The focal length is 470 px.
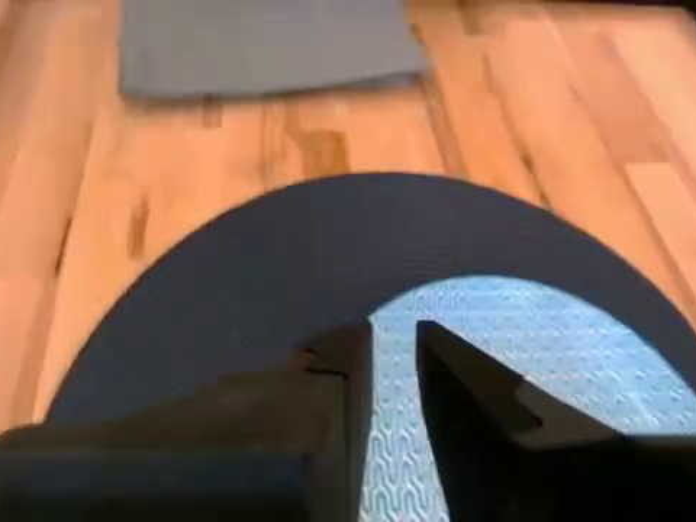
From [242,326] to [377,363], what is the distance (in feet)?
0.253

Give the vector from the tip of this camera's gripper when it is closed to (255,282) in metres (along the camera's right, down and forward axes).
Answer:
(-0.066, -0.006, 0.168)

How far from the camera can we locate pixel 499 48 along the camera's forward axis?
433 mm

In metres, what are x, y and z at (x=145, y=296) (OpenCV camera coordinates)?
(-0.113, 0.020, 0.264)

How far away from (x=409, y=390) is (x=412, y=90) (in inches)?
10.11

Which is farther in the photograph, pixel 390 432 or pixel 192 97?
pixel 192 97

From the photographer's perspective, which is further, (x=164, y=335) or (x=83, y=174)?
(x=83, y=174)

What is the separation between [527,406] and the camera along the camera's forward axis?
0.214 ft

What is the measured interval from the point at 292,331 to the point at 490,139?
223 millimetres

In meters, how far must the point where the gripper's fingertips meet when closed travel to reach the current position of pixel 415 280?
0.182

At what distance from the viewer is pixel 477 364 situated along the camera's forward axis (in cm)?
8.0

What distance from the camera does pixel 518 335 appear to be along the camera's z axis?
0.264 meters

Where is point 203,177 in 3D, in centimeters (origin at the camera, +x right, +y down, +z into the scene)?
(-9.7, -5.6, 31.9)

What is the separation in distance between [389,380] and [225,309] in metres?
0.099

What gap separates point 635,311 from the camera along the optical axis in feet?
0.959

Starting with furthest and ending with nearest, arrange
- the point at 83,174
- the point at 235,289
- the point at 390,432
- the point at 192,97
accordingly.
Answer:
the point at 192,97, the point at 83,174, the point at 235,289, the point at 390,432

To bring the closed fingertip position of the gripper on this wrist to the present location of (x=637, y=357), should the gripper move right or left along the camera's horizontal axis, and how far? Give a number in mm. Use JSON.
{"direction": "right", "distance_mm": 150}

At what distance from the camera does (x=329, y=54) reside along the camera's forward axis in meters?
0.396

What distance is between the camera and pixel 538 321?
27.0 cm

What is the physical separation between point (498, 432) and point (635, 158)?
392 mm

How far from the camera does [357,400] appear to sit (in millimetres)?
67

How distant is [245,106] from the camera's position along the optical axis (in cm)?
36.0

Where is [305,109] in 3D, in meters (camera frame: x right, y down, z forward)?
(-0.033, -0.117, 0.365)

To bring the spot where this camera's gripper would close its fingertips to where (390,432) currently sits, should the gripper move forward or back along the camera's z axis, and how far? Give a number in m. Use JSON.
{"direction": "forward", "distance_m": 0.118}

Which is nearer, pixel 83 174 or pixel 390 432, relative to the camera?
pixel 390 432

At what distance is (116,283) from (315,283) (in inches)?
4.50

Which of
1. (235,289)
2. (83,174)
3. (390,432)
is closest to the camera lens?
(390,432)
